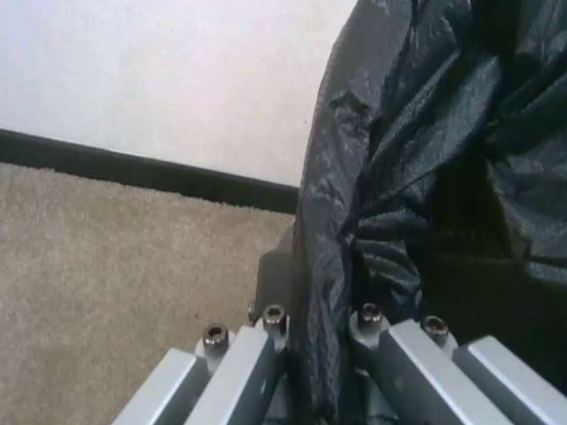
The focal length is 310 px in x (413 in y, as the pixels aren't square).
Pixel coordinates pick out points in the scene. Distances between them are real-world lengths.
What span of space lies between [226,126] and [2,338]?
387 mm

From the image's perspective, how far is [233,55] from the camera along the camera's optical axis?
1.481 ft

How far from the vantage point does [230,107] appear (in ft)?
1.653

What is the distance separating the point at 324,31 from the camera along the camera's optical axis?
1.437 feet

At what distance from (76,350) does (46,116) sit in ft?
0.945

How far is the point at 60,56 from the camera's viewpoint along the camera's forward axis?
0.437m

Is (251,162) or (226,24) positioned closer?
(226,24)

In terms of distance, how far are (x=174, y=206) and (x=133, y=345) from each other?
0.704ft

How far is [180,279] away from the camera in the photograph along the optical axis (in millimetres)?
518

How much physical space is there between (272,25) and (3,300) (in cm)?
47.9

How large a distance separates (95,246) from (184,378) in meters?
0.535

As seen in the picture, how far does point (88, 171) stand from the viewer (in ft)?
1.857

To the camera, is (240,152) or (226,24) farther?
(240,152)

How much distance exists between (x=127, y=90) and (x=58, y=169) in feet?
0.695

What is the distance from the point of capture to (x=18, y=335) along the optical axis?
0.412 meters

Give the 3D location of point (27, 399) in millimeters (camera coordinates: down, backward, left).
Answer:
(175, -377, 319)

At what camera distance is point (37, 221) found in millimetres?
505

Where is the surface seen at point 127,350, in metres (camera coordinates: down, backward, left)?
(0.149, -0.438, 0.225)

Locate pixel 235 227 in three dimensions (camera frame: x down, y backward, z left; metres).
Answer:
(0.022, -0.606, 0.093)

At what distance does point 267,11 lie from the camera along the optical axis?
417mm

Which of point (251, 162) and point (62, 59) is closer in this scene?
point (62, 59)
